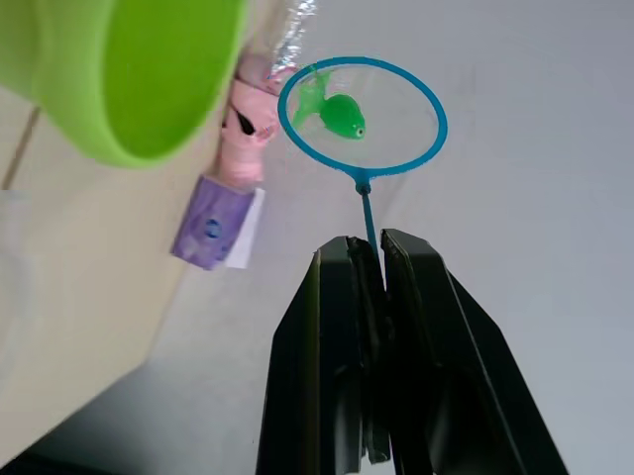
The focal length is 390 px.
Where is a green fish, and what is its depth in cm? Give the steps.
Pixel: (340, 113)
Edges: (300, 97), (359, 109)
Apparent size = sqrt((359 - 300)^2 + (109 - 97)^2) = 60 px
Physical size: about 2.8 cm
Depth = focal length * physical size / apparent size = 390 * 2.8 / 60 = 18.2 cm
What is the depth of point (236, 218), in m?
0.56
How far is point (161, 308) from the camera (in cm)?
62.8
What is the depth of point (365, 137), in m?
0.17
